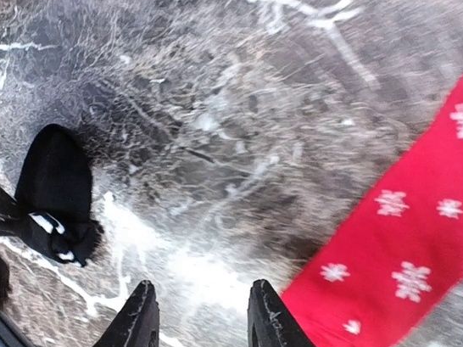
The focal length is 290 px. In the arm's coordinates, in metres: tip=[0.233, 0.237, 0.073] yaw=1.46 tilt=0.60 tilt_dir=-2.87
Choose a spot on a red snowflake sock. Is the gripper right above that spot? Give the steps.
Red snowflake sock: at (408, 243)
Going straight down, the gripper lands at: (231, 267)
Offset right in the image ≈ 0.097 m
Offset up in the image ≈ 0.012 m
Image right, in the arm's axes = (cos(yaw), sin(yaw)) = (cos(1.46), sin(1.46)) = (0.111, 0.994)
Image up, in the arm's axes = (-sin(yaw), cos(yaw)) = (-0.994, 0.111)
Move = offset right × image right + offset up × image up = 0.097 × (0.111, 0.994) + 0.012 × (-0.994, 0.111) = (-0.001, 0.098) m
Goal = tip + move = (0.233, 0.237) + (-0.001, 0.098) = (0.232, 0.335) m
Length of the move = √((-0.001)² + 0.098²) = 0.098 m
Lined up (within 0.02 m)? 0.098 ≥ 0.02, so no
